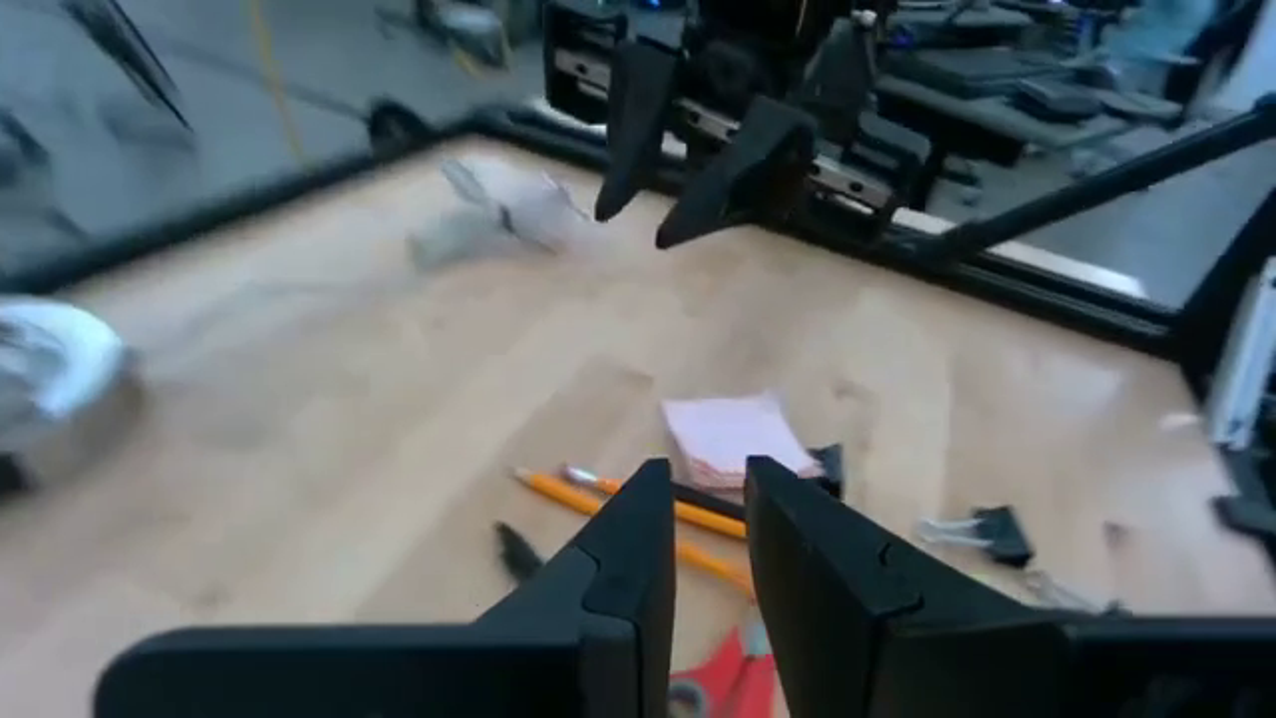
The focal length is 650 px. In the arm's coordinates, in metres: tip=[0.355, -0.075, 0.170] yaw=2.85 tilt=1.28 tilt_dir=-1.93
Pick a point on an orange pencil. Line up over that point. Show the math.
Orange pencil: at (547, 485)
Going straight down, the gripper lands: below the picture
Offset right in the picture: about -0.022 m
Offset up in the picture: about 0.152 m
Picture right, in the arm's axes = (cos(yaw), sin(yaw)) = (cos(2.85), sin(2.85)) = (-0.958, 0.287)
Picture up, in the arm's axes = (-sin(yaw), cos(yaw)) = (-0.287, -0.958)
Move = offset right * picture right + offset up * picture up = -0.022 * (-0.958, 0.287) + 0.152 * (-0.287, -0.958) = (-0.023, -0.152) m
Goal = tip + move = (0.355, -0.075) + (-0.023, -0.152) = (0.332, -0.227) m
Distance to move = sqrt((-0.023)^2 + (-0.152)^2) = 0.154 m
Lined up before moving (within 0.02 m)? 0.154 >= 0.02, so no
